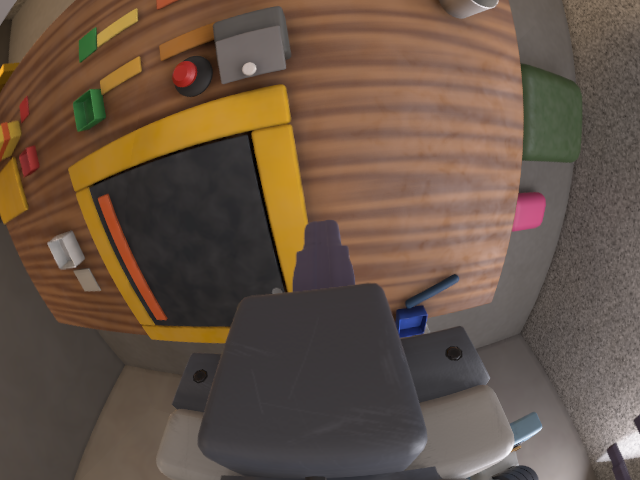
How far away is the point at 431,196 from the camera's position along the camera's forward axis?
0.363 m

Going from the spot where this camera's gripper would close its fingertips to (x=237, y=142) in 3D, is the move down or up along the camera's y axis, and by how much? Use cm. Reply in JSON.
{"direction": "up", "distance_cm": 12.5}

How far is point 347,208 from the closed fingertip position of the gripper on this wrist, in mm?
213

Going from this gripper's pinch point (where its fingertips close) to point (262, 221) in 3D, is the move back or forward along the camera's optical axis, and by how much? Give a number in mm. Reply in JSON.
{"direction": "forward", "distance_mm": 188}

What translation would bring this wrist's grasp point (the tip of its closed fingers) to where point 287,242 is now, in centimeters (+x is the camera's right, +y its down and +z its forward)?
(-5.1, 0.9, 20.6)

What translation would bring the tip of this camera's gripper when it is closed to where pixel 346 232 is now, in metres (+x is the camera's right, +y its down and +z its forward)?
(0.040, -0.007, 0.224)

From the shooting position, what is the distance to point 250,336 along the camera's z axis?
0.041 meters

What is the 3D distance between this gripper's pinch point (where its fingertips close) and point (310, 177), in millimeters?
201

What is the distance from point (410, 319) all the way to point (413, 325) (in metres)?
0.031

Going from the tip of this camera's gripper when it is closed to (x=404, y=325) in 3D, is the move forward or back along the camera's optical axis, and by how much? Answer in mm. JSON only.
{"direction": "forward", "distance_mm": 311}

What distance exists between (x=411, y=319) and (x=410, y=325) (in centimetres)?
2.5

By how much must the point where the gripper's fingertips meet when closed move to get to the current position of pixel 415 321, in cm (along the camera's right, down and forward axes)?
(19.7, 17.5, 30.4)

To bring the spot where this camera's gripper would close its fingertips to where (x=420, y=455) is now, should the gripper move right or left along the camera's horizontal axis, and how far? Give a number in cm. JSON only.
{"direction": "right", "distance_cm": 1.7}

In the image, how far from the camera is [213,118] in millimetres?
286

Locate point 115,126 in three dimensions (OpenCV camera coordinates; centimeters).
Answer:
(-35.0, -19.4, 29.2)

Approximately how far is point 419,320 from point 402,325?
0.123ft

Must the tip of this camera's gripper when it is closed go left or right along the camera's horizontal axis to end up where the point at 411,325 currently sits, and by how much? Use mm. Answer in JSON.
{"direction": "right", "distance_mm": 192}

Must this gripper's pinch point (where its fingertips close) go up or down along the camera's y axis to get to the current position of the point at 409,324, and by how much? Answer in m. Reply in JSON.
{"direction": "down", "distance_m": 0.183}

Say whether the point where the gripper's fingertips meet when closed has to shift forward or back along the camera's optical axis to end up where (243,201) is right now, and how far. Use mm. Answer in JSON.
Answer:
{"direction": "forward", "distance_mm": 173}

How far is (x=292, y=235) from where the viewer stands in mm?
369
